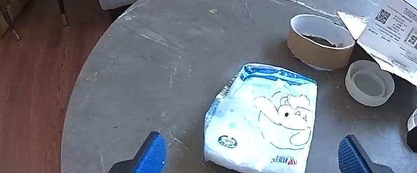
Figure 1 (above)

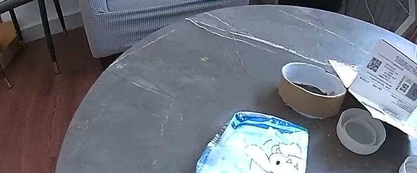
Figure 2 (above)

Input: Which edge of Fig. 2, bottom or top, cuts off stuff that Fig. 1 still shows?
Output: bottom
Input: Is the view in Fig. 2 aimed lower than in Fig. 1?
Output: no
